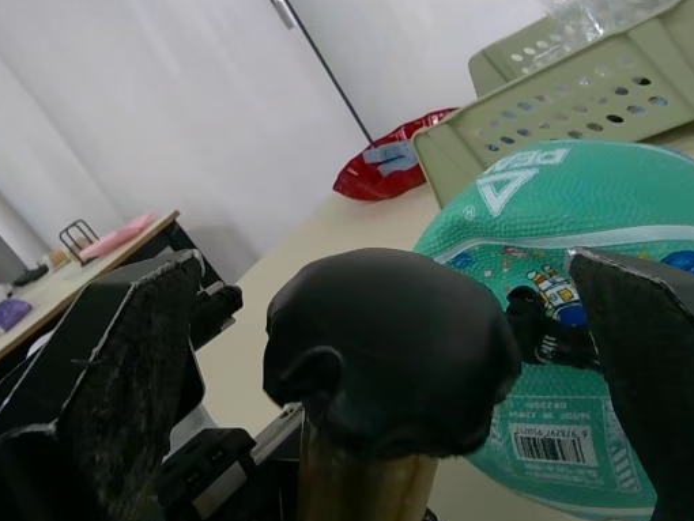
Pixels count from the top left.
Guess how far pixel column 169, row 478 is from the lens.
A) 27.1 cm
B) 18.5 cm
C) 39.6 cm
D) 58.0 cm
B) 18.5 cm
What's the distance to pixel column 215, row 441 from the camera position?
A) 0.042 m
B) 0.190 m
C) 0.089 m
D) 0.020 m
B) 0.190 m
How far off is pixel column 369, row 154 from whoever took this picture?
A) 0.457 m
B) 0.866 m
B) 0.866 m
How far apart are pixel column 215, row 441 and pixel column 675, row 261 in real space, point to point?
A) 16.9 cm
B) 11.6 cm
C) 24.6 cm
A) 16.9 cm
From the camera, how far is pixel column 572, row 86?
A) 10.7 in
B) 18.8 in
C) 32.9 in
B) 18.8 in
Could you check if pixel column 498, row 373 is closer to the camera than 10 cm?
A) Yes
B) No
A) Yes
